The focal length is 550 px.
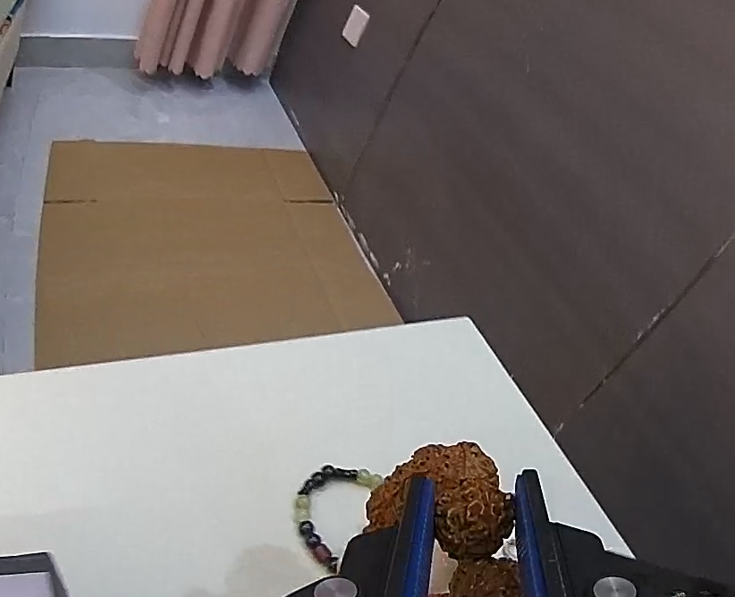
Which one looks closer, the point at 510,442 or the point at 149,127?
the point at 510,442

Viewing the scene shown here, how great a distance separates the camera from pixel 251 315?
0.973 metres

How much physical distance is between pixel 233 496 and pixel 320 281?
0.862 meters

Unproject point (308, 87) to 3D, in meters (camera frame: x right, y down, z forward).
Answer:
(-0.183, -0.592, 1.465)

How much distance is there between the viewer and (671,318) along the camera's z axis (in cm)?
61.9

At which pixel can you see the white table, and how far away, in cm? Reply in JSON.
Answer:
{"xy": [130, 440], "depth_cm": 25.3}

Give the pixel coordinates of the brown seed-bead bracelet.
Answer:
(471,517)

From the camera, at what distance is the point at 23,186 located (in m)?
0.988

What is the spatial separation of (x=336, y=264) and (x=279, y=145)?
0.480 meters

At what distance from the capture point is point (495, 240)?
883 mm

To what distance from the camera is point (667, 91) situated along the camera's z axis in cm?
60.7

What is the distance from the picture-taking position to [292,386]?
315 mm

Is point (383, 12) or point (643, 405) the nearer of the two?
point (643, 405)

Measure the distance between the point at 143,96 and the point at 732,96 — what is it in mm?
1418

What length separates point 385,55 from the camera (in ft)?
3.753

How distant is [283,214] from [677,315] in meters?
0.864

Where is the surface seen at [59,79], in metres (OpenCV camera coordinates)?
(-0.917, -0.638, 1.324)

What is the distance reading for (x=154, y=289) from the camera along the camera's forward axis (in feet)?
3.063

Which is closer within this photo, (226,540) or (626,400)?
(226,540)
